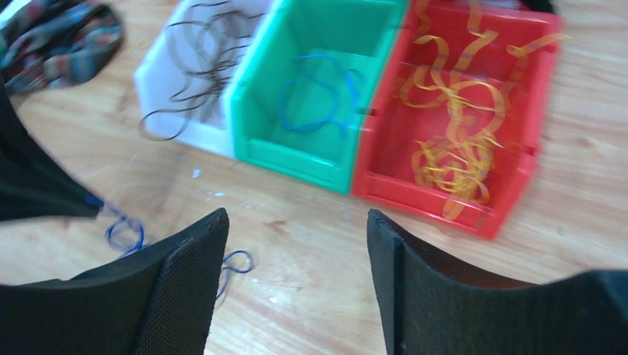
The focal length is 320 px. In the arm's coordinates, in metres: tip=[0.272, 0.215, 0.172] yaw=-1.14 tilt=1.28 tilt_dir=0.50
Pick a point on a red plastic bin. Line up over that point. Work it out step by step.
Red plastic bin: at (398, 123)
Going straight down, the gripper lands at: (341, 264)
Gap right in the image ≈ 0.064 m
Gap up in the image ≈ 0.134 m
Image right, in the arm's axes = (cos(yaw), sin(yaw)) = (cos(-1.14), sin(-1.14)) = (0.418, -0.909)
Image up, in the arm's axes = (-sin(yaw), cos(yaw)) = (0.909, 0.418)
Move = gap right × image right + gap up × image up = 0.064 × (0.418, -0.909) + 0.134 × (0.909, 0.418) = (0.149, -0.002) m
Target = tip + move = (0.272, 0.215) + (0.149, -0.002) = (0.421, 0.213) m
Length of the move = √(0.149² + (-0.002)²) = 0.149 m
Lined up to begin with (within 0.02 m)? 0.149 ≥ 0.02, so no
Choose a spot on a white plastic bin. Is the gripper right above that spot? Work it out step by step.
White plastic bin: at (160, 78)
Going straight down, the gripper lands at: (341, 264)
Gap right in the image ≈ -0.180 m
Gap up in the image ≈ 0.190 m
Image right, in the arm's axes = (cos(yaw), sin(yaw)) = (cos(-1.14), sin(-1.14)) = (0.418, -0.909)
Image up, in the arm's axes = (-sin(yaw), cos(yaw)) = (0.909, 0.418)
Move = gap right × image right + gap up × image up = -0.180 × (0.418, -0.909) + 0.190 × (0.909, 0.418) = (0.097, 0.243) m
Target = tip + move = (0.272, 0.215) + (0.097, 0.243) = (0.369, 0.458) m
Length of the move = √(0.097² + 0.243²) = 0.262 m
Lined up (within 0.02 m)? 0.262 ≥ 0.02, so no
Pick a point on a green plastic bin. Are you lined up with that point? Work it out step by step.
Green plastic bin: at (345, 29)
Going straight down, the gripper lands at: (341, 264)
Gap right in the image ≈ 0.019 m
Gap up in the image ≈ 0.235 m
Image right, in the arm's axes = (cos(yaw), sin(yaw)) = (cos(-1.14), sin(-1.14)) = (0.418, -0.909)
Image up, in the arm's axes = (-sin(yaw), cos(yaw)) = (0.909, 0.418)
Move = gap right × image right + gap up × image up = 0.019 × (0.418, -0.909) + 0.235 × (0.909, 0.418) = (0.222, 0.081) m
Target = tip + move = (0.272, 0.215) + (0.222, 0.081) = (0.494, 0.296) m
Length of the move = √(0.222² + 0.081²) = 0.236 m
Lined up (within 0.02 m)? 0.236 ≥ 0.02, so no
